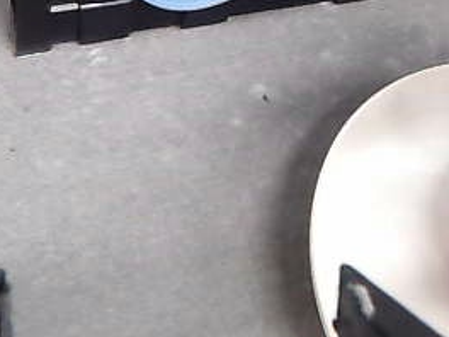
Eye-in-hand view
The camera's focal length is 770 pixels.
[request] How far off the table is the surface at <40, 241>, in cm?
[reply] 0.0 cm
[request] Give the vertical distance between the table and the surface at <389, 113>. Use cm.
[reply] 2.1 cm
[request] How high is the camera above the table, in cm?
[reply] 30.0 cm
